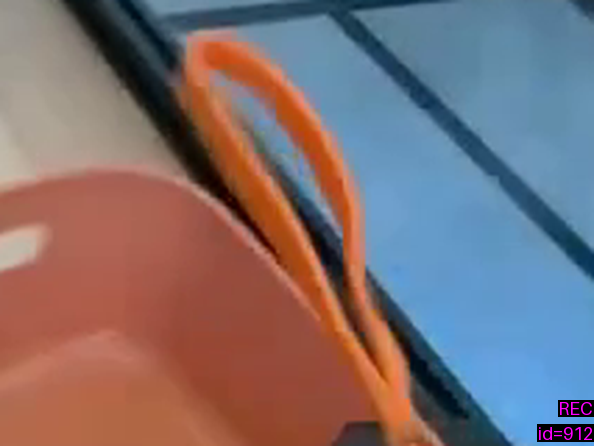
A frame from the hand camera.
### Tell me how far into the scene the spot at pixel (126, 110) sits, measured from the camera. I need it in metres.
0.34

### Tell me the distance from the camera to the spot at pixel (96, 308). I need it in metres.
0.26

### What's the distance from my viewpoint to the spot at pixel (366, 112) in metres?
1.85

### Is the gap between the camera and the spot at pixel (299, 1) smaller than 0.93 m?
No.

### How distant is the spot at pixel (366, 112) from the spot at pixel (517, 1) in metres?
0.73

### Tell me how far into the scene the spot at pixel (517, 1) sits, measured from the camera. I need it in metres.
2.35

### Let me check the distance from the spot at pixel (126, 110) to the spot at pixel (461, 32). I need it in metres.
1.92

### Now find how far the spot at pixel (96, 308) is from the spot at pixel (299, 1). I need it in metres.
1.89

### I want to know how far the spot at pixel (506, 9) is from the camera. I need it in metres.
2.30

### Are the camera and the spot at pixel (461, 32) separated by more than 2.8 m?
No.

